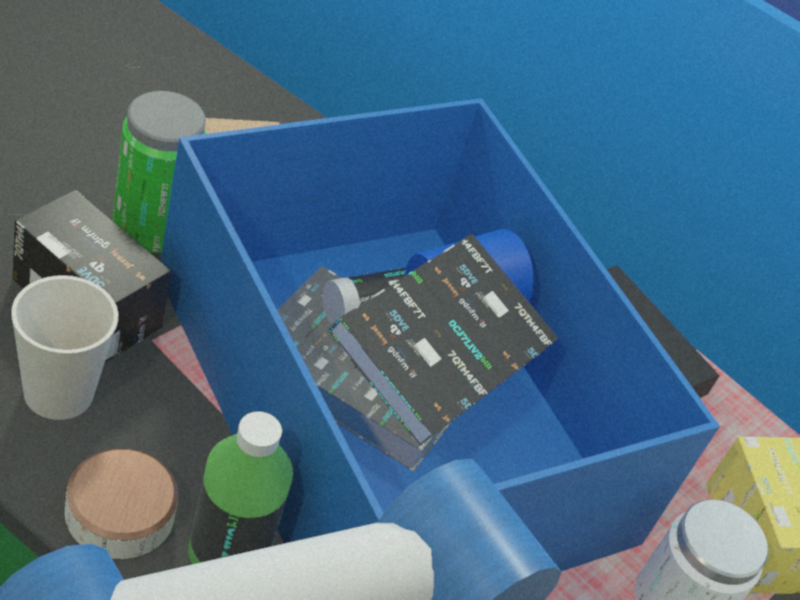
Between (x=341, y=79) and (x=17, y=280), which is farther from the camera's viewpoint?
(x=341, y=79)

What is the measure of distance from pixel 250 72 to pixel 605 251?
0.537 m

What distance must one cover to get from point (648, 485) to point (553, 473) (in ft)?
0.430

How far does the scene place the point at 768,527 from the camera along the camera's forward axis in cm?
111.9

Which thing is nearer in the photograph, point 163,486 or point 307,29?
point 163,486

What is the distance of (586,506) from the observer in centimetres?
104.1

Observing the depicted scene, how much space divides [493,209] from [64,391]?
435 millimetres

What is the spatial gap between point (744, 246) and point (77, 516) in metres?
0.913

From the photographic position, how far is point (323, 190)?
1248 millimetres

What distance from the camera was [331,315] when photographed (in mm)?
1201

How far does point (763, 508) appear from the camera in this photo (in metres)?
1.128

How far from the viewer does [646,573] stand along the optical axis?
1.100 meters

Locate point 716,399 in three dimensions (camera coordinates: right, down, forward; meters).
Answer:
(0.308, 0.097, 1.304)

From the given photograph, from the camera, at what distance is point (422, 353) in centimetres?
107.3

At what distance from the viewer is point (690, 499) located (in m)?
1.209

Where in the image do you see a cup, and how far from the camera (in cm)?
[62, 326], 111.3 cm

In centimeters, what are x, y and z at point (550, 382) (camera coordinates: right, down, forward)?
(13.8, 7.6, 123.2)

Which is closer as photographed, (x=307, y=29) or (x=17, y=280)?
(x=17, y=280)
